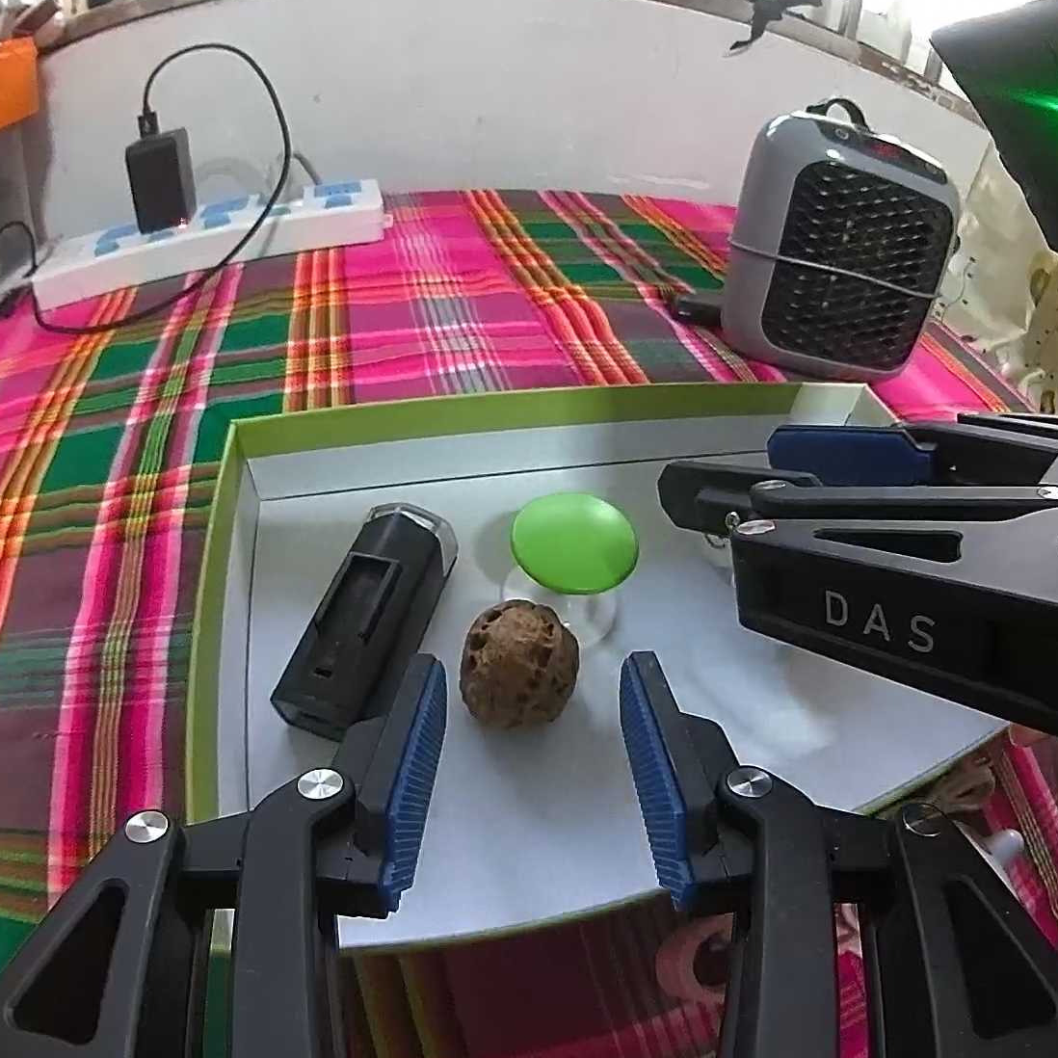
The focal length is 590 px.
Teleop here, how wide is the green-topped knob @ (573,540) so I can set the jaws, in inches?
1.3 inches
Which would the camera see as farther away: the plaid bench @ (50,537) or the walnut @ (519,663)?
The plaid bench
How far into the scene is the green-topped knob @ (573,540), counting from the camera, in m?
0.149 metres
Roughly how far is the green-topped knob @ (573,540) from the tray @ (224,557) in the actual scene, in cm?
9.2 centimetres
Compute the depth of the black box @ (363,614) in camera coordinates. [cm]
13.8 centimetres
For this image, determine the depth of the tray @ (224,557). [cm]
14.1 centimetres
